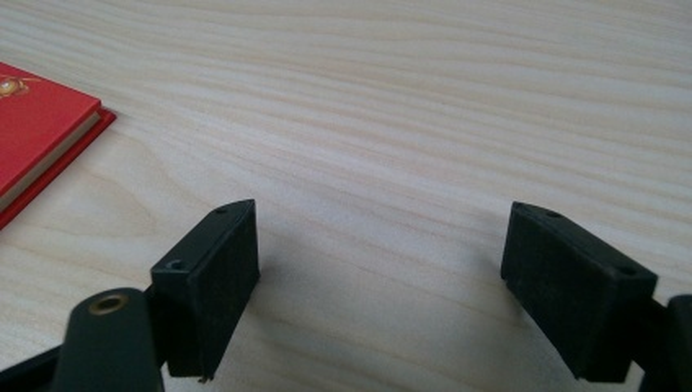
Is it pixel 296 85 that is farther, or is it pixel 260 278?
pixel 296 85

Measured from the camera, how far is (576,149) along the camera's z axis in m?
0.126

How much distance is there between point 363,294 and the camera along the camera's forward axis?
0.100 meters

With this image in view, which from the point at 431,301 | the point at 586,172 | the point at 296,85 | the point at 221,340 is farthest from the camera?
the point at 296,85

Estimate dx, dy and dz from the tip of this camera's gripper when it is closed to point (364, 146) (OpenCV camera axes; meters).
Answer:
(-0.002, -0.024, 0.015)

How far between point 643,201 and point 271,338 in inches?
4.91

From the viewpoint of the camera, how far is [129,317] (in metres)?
0.054

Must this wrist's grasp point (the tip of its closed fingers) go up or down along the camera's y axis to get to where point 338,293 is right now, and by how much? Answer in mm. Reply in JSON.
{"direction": "down", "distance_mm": 21}

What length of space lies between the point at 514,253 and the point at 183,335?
7.3 centimetres

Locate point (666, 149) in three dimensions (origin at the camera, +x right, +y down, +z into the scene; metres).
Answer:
(0.115, -0.017, 0.126)

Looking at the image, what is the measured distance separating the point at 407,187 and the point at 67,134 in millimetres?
115

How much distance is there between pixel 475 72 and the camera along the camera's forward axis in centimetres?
14.6

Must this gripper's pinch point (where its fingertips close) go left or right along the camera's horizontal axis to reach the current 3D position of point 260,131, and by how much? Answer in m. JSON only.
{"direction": "left", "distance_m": 0.040}

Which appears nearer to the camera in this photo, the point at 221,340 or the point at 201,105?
the point at 221,340

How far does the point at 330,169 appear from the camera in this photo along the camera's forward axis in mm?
122

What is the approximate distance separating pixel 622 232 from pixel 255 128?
12.7 cm

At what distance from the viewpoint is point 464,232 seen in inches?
4.33

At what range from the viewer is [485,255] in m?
0.106

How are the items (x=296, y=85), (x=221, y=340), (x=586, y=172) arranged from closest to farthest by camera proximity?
(x=221, y=340), (x=586, y=172), (x=296, y=85)

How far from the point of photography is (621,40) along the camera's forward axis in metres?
0.156

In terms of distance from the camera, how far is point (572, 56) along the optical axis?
151mm

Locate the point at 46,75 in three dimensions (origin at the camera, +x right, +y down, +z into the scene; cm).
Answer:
(-12.4, -5.0, 14.6)

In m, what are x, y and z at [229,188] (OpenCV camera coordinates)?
(-0.039, -0.002, 0.118)

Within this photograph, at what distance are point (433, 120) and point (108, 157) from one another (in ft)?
0.388

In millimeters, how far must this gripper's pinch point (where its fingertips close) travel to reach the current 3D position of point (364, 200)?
7

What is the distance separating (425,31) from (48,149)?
5.97 inches

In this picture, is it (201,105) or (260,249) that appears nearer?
(260,249)
